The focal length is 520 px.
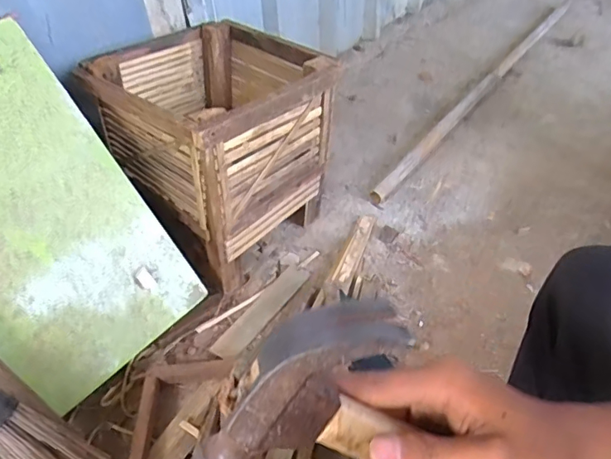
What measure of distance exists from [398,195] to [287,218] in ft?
0.914

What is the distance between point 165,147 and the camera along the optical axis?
91.4cm

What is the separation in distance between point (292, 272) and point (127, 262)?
32.8 cm

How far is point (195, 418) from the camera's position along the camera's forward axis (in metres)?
0.868

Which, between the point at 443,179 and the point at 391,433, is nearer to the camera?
the point at 391,433

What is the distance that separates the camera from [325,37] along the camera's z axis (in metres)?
1.547

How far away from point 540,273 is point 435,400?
92.5cm

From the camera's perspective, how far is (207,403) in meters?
0.885

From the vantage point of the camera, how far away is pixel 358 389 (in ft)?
0.894

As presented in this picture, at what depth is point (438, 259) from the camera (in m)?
1.064

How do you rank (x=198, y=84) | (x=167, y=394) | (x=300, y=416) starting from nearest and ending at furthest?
1. (x=300, y=416)
2. (x=167, y=394)
3. (x=198, y=84)

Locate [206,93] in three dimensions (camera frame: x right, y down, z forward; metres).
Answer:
(-0.227, -0.313, 1.189)

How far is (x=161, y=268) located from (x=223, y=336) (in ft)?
0.574

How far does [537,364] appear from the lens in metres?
0.481

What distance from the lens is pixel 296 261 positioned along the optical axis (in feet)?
3.666

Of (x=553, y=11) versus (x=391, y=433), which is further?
(x=553, y=11)

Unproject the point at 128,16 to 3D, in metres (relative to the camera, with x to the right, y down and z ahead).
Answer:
(-0.354, -0.425, 1.036)

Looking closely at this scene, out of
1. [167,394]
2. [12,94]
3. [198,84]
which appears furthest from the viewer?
[198,84]

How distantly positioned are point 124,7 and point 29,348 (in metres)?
0.659

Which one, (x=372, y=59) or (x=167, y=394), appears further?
(x=372, y=59)

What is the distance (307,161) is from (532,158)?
0.662m

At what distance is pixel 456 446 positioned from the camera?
0.259 metres

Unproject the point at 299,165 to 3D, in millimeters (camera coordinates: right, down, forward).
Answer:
(-13, -130, 1049)
